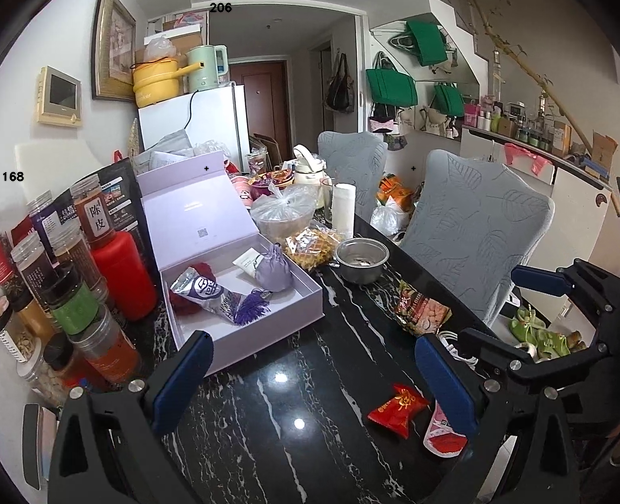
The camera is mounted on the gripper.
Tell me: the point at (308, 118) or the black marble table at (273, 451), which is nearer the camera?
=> The black marble table at (273, 451) is closer.
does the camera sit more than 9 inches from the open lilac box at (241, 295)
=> yep
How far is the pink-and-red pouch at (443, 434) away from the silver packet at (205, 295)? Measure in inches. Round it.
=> About 15 inches.
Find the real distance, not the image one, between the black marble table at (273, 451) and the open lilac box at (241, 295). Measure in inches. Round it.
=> Somewhere around 11 inches.
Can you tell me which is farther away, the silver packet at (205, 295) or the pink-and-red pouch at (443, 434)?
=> The silver packet is further away.
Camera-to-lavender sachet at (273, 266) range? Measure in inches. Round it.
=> It's 16 inches away.
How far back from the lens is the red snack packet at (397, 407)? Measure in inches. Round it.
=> Approximately 9 inches.
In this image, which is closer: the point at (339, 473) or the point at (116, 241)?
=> That's the point at (339, 473).
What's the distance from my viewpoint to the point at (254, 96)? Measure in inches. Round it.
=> 129 inches, roughly.
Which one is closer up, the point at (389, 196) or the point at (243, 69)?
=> The point at (389, 196) is closer to the camera.
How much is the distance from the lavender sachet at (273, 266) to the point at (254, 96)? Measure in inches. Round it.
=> The distance is about 153 inches.
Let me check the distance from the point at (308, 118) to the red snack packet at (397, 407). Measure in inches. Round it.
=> About 142 inches, straight-line.
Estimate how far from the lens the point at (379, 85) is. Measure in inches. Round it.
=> Around 61 inches.
